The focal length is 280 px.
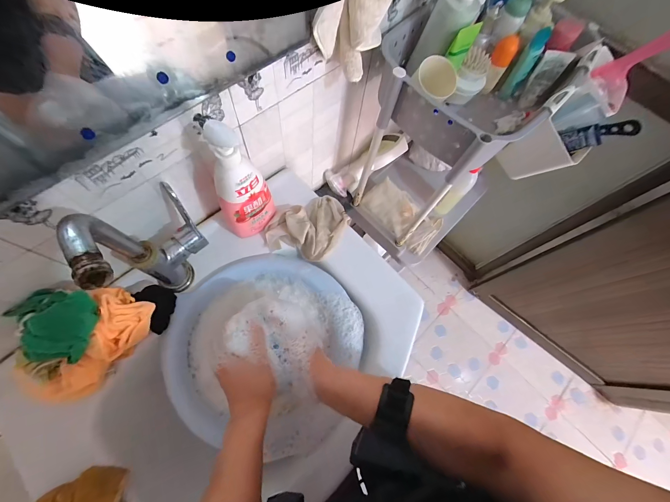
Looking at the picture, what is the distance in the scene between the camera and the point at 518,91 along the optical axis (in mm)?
593

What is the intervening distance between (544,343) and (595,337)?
201 millimetres

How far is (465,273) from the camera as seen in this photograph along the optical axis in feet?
4.665

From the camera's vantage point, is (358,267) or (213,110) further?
(358,267)

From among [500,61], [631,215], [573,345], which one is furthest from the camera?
[573,345]

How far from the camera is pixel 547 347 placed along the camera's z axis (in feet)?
4.167

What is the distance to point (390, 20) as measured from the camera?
49.4 centimetres

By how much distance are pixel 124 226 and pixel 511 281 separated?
1.364 meters

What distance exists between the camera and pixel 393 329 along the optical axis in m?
0.486

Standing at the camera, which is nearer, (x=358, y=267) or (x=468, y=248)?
(x=358, y=267)

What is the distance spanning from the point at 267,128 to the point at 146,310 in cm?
33.3

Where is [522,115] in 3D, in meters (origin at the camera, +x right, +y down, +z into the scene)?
(0.386, -0.279, 0.582)

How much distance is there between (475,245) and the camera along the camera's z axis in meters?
1.309

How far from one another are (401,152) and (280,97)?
17.42 inches

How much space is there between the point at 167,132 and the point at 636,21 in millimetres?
856

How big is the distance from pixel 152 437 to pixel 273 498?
24.8 cm

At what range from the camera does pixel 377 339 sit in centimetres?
48.4

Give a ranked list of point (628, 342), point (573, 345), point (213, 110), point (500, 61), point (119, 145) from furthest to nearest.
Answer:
point (573, 345) → point (628, 342) → point (500, 61) → point (213, 110) → point (119, 145)

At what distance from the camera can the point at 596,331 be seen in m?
1.078

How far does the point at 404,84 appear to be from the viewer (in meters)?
0.465

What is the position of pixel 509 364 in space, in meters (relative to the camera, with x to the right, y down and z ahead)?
(0.779, 0.506, 1.257)

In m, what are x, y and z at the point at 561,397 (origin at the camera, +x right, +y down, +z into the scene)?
(0.991, 0.641, 1.237)

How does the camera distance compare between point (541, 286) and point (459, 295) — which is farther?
point (459, 295)
